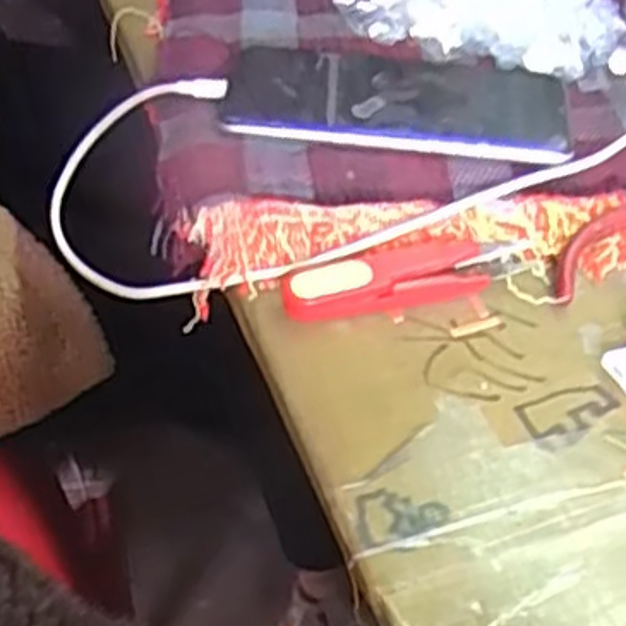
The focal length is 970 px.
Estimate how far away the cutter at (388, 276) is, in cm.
40.2
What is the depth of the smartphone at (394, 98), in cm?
46.4
